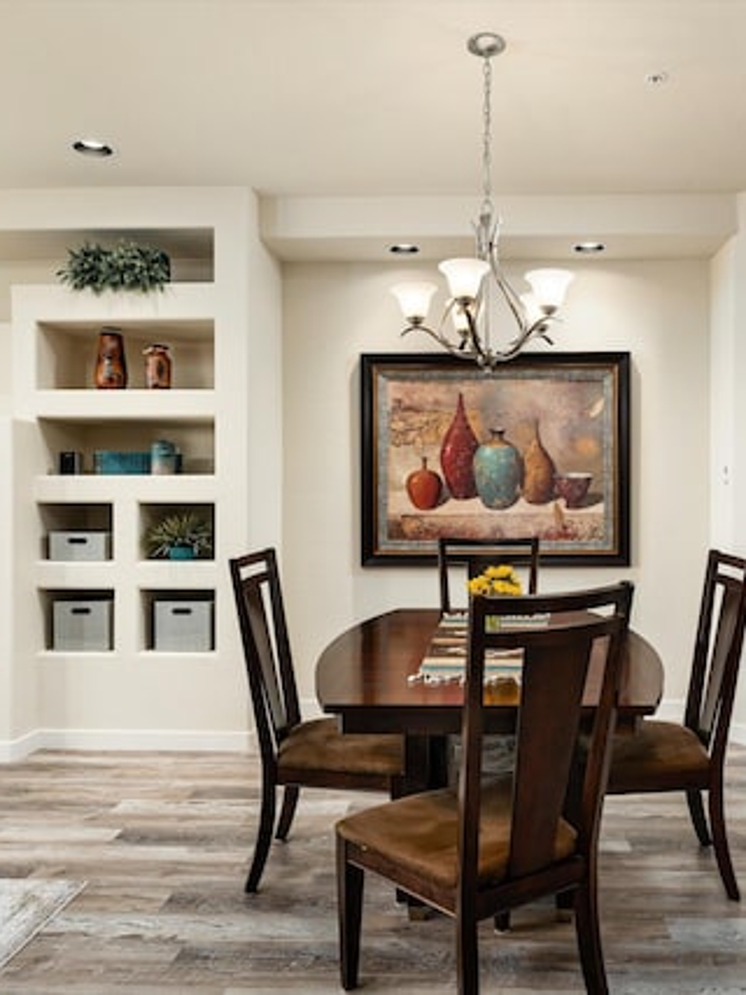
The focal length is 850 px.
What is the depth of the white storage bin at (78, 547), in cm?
403.9
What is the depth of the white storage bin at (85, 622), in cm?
403.9
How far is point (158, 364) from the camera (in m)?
4.109
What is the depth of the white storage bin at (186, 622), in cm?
403.1
